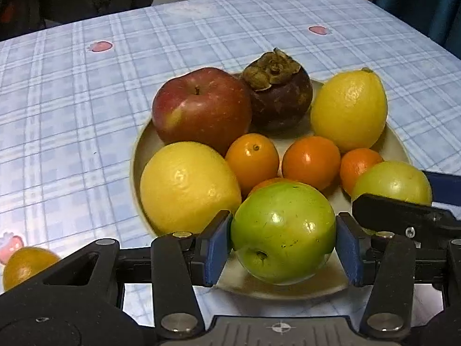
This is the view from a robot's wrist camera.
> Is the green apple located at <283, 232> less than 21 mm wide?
no
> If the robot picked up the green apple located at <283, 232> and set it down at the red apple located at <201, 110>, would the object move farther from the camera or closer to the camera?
farther
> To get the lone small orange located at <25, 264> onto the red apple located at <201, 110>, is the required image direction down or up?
up
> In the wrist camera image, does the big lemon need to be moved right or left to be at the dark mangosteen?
right
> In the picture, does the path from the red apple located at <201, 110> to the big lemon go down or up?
down
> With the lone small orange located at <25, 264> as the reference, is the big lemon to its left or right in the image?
right
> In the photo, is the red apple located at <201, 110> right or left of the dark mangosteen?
left
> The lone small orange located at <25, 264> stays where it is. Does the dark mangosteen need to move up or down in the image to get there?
down
